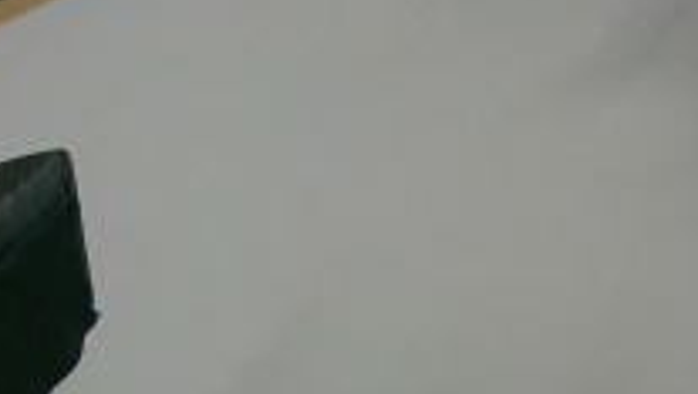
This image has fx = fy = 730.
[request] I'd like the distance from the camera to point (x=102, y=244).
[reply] 26.3 centimeters
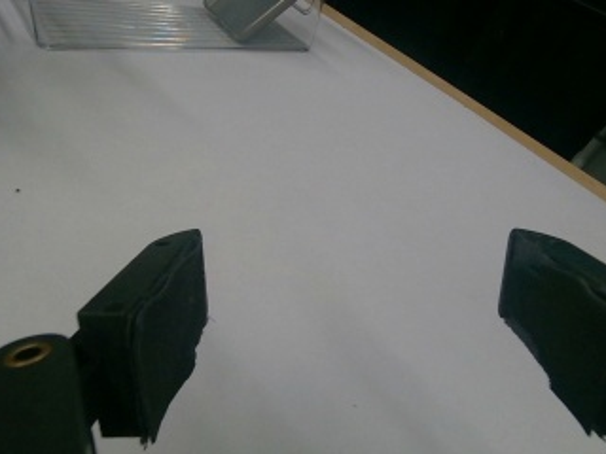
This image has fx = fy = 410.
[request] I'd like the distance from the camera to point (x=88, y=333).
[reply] 6.4 centimeters
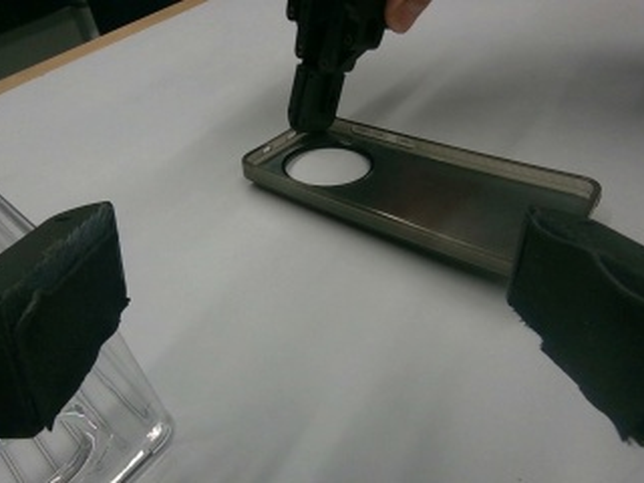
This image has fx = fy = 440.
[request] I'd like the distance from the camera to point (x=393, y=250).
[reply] 21.5 centimeters
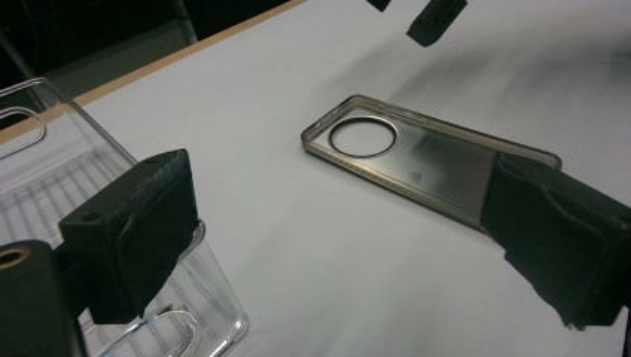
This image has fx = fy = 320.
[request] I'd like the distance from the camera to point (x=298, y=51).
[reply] 42.6 centimeters
